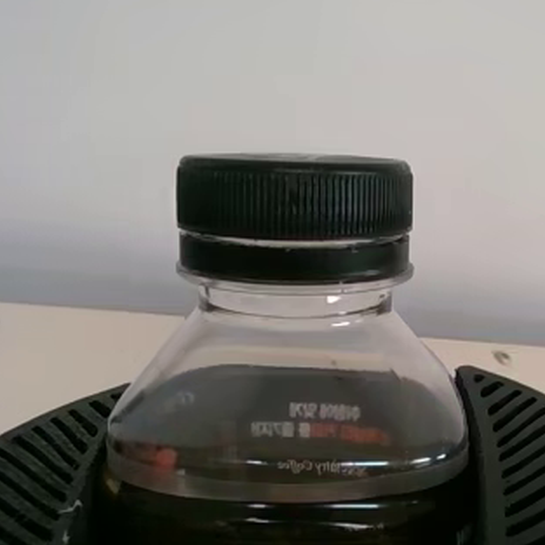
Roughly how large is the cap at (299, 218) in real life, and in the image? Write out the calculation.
Real size ≈ 3.5 cm
Opposite edges: (178, 218), (411, 218)
Apparent size = 411 - 178 = 233 px
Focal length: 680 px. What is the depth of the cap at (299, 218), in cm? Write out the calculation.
Depth = focal length * real size / apparent size = 680 * 3.5 / 233 = 10.2 cm
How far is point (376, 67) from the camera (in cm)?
46.3
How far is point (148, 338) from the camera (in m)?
0.510
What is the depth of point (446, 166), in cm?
54.3
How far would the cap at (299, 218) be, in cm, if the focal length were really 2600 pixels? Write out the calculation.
Depth = focal length * real size / apparent size = 2600 * 3.5 / 233 = 39.1 cm
